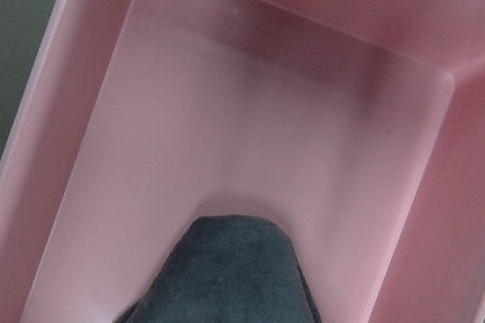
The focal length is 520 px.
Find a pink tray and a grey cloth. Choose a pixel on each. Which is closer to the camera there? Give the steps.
Pink tray: at (365, 110), depth ≈ 34.6 cm
Grey cloth: at (227, 306), depth ≈ 29.5 cm
Compare the depths: 29.5 < 34.6
Closer to the camera: grey cloth
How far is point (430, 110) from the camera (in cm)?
34.8
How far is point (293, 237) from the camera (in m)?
0.35
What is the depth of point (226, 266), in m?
0.31
